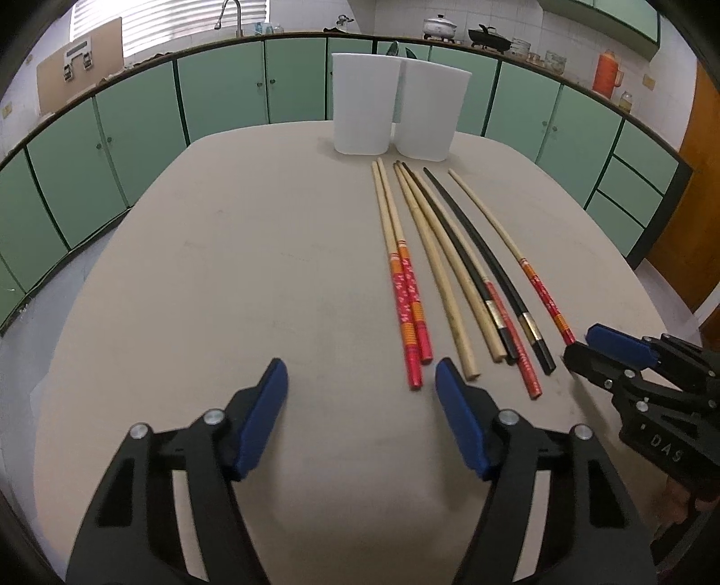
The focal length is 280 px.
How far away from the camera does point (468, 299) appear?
0.532ft

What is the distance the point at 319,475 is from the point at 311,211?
185mm

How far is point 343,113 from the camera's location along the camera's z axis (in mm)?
253

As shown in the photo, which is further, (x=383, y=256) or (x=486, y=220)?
(x=486, y=220)

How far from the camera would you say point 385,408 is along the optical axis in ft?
0.386

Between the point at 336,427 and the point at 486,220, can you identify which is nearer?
the point at 336,427

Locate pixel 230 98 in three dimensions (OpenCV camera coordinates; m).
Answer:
(-0.701, -1.051, 1.070)

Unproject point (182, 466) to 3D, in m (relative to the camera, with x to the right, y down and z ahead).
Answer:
(-0.054, 0.052, 0.059)

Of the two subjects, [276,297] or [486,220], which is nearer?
[276,297]

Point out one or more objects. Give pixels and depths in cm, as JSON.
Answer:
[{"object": "beige table", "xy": [225, 279], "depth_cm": 16.1}]

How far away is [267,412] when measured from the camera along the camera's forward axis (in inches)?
3.52

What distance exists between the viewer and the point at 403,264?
0.173 meters

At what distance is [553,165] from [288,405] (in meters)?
1.674

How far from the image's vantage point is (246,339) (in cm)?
13.6

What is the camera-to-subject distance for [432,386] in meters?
0.125

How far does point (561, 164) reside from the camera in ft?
3.562

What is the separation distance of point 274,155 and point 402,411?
0.304m

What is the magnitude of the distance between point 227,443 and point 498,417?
0.083 meters
